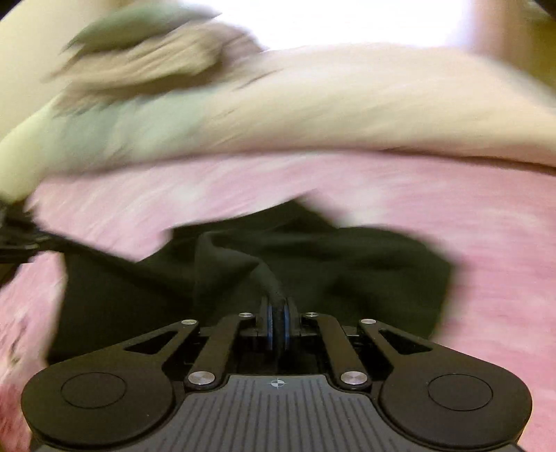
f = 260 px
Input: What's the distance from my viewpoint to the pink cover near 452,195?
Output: 32.6cm
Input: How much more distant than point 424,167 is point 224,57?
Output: 12.7cm
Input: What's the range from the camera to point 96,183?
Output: 52.8cm
